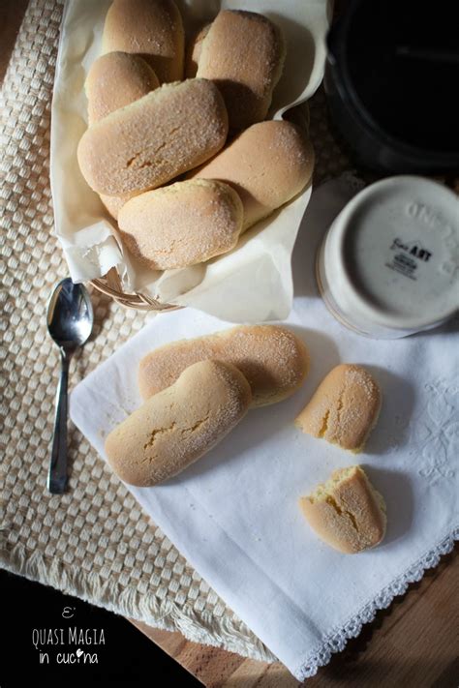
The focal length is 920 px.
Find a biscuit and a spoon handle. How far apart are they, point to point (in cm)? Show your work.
Biscuit: at (241, 350), depth ≈ 55.9 cm
Spoon handle: at (60, 433), depth ≈ 58.9 cm
Difference across the image ≈ 12.7 cm
Depth difference = 58.9 - 55.9 = 3.0 cm
Distance = sqrt(difference across the image^2 + depth difference^2) = sqrt(12.7^2 + 3.0^2) = 13.0 cm
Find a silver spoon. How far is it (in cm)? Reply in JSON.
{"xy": [68, 341], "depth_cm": 59.0}
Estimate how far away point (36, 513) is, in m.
0.59
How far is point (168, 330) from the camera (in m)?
0.58
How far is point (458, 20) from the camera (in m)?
0.49
